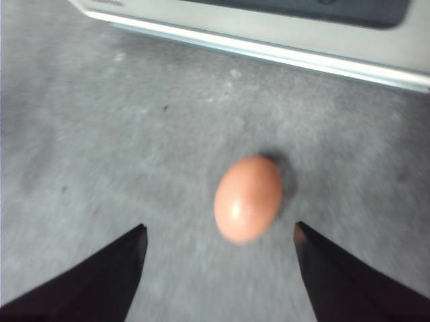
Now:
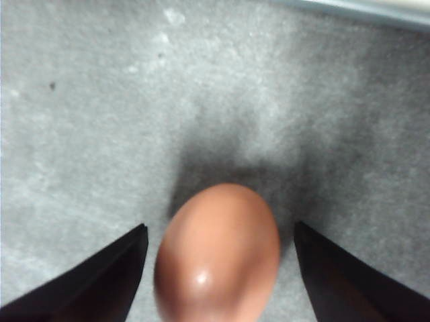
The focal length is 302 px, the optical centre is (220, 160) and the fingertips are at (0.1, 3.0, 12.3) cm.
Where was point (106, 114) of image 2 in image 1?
[193, 124]
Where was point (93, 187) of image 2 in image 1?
[182, 163]
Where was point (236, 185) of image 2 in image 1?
[260, 158]
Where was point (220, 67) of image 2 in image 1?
[258, 100]
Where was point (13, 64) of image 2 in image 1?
[144, 95]
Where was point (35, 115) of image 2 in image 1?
[154, 123]
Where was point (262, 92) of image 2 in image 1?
[280, 114]
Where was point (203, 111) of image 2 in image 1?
[247, 123]
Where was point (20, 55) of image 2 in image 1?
[149, 91]
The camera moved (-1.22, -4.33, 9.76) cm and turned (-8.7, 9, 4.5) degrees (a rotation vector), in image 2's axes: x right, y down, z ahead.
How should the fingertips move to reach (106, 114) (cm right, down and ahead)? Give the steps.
Match in image 1: (193, 124)
Lens distortion: small
Corrected for the turn = (193, 124) rotated by (8.7, -9, -4.5) degrees = (138, 79)
Parallax in y = 79 - 114 = -35 px
Pixels from centre = 79 - 160 = -81 px
Depth = (focal length * move down - pixels from centre * move ahead) / parallax = (302 * (-4.33) - (-81) * 9.76) / (-35) = (-1307.66 - (-790.56)) / (-35) = -517.1 / (-35) = 14.8 cm
Right of the camera = (x - centre x) * depth / focal length = (106 - 220) * 14.8 / 302 = -5.6 cm
Down from the camera = (y - centre y) * depth / focal length = (114 - 160) * 14.8 / 302 = -2.3 cm
Offset = (right, down, depth) - fingertips = (-5.6, -2.3, 14.8) - (0.1, 3.0, 12.3) = (-5.7, -5.3, 2.5) cm
Would the fingertips close on that exact spot? no
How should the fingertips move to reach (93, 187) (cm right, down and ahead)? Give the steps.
Match in image 1: (182, 163)
Lens distortion: small
Corrected for the turn = (182, 163) rotated by (8.7, -9, -4.5) degrees = (130, 121)
Parallax in y = 121 - 187 = -66 px
Pixels from centre = 121 - 160 = -39 px
Depth = (focal length * move down - pixels from centre * move ahead) / parallax = (302 * (-4.33) - (-39) * 9.76) / (-66) = (-1307.66 - (-380.64)) / (-66) = -927.02 / (-66) = 14.0 cm
Right of the camera = (x - centre x) * depth / focal length = (93 - 220) * 14.0 / 302 = -5.9 cm
Down from the camera = (y - centre y) * depth / focal length = (187 - 160) * 14.0 / 302 = 1.3 cm
Offset = (right, down, depth) - fingertips = (-5.9, 1.3, 14.0) - (0.1, 3.0, 12.3) = (-6.0, -1.7, 1.7) cm
Would the fingertips close on that exact spot? no
